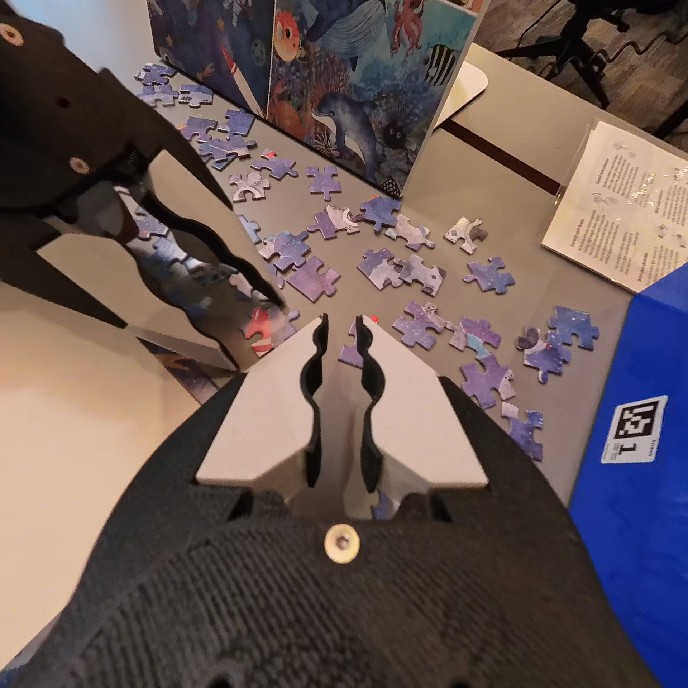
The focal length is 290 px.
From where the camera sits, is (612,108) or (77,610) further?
(612,108)

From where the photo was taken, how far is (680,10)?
2158mm

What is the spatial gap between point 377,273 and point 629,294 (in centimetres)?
21.1

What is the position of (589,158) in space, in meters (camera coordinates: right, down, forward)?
(0.253, -0.191, 0.297)

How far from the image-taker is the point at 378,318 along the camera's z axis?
8.26 inches

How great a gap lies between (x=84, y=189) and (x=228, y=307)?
0.093m

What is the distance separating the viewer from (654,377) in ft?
0.550

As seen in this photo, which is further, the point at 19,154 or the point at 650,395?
the point at 650,395

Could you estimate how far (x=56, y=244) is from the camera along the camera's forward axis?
0.117m

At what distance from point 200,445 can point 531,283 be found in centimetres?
25.9

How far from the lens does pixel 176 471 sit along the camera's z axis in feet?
0.214

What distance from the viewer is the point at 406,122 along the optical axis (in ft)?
0.714

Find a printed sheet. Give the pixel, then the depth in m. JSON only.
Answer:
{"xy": [614, 208], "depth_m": 0.273}

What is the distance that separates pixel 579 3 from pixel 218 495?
226.8 centimetres

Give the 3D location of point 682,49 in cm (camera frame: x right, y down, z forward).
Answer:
(231.9, -201.4, 197.8)

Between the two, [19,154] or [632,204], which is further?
[632,204]

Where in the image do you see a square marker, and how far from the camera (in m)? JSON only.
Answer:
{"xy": [651, 409], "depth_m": 0.156}

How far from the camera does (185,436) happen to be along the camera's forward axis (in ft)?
0.240

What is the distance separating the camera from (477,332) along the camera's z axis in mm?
211

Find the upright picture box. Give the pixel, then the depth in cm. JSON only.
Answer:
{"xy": [335, 93], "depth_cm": 23.3}
